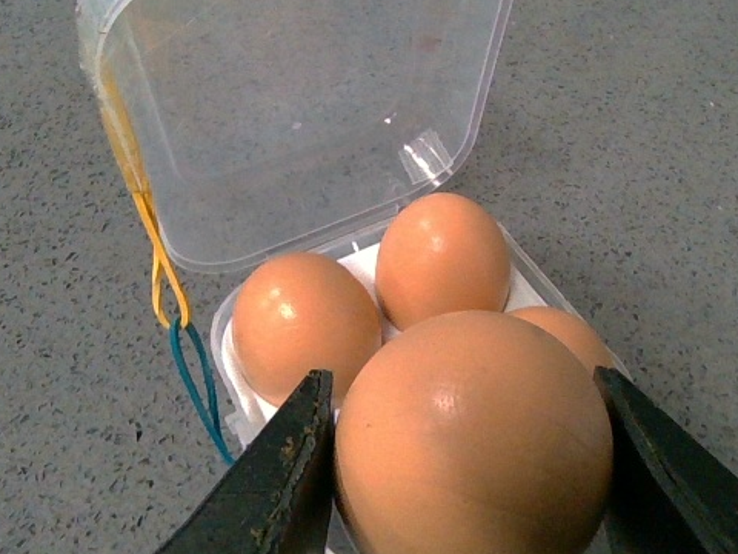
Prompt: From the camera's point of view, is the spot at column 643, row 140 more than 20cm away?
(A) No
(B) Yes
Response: B

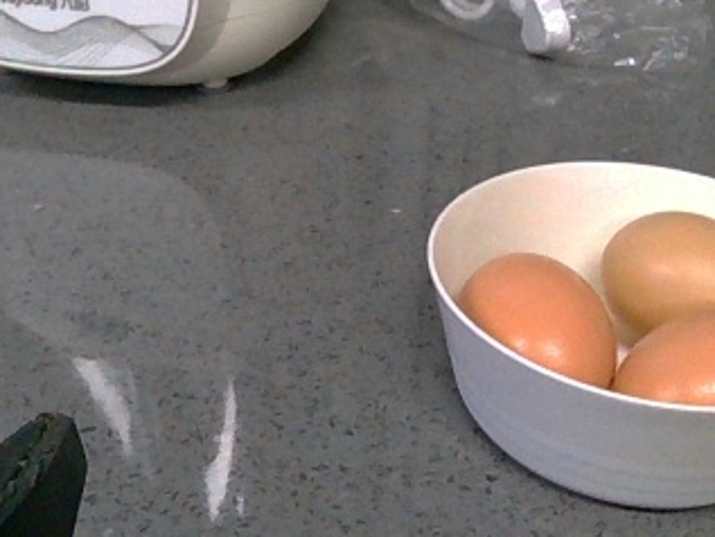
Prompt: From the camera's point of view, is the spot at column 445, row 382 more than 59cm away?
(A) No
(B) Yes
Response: A

